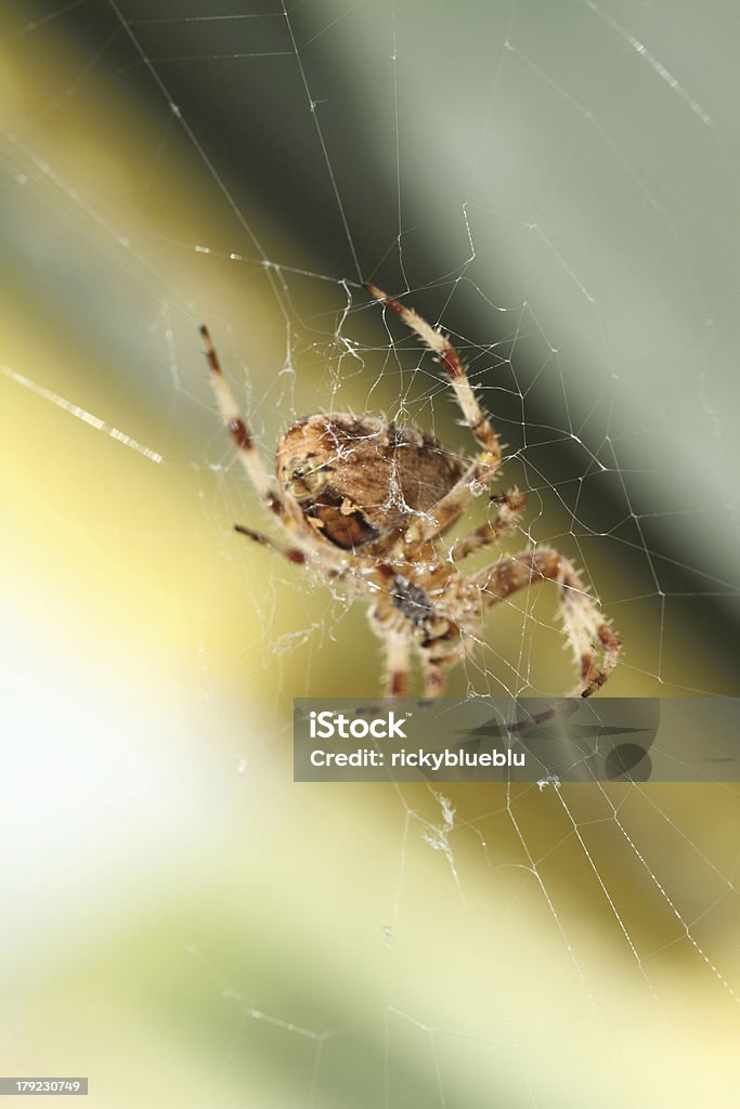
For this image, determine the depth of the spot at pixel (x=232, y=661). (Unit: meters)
Approximately 0.078m.
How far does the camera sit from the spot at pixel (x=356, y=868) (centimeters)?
Approximately 7.3cm.
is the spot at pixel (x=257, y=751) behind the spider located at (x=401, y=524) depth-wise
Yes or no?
Yes.
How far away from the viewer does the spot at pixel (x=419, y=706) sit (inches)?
Approximately 2.4in.
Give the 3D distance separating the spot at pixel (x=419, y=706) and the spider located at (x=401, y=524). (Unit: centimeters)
Approximately 1.5cm.
